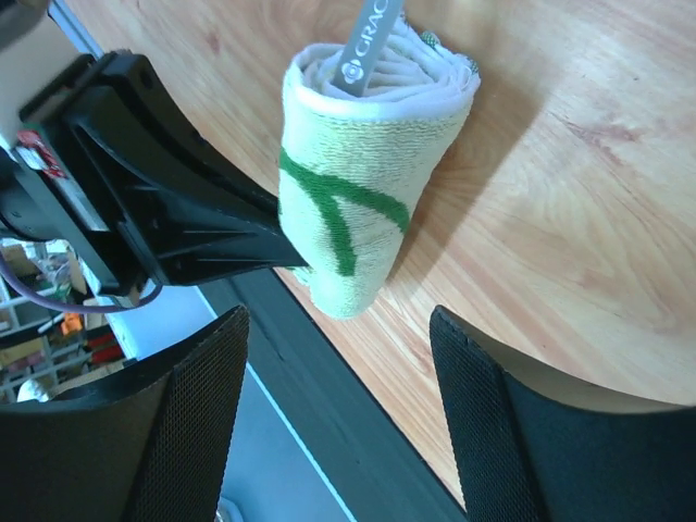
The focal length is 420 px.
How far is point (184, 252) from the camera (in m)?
0.216
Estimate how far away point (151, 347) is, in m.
0.659
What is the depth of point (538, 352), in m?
0.180
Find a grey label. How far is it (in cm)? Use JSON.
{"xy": [377, 15], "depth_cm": 12.7}
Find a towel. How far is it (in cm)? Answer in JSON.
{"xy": [359, 157], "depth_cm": 13.8}
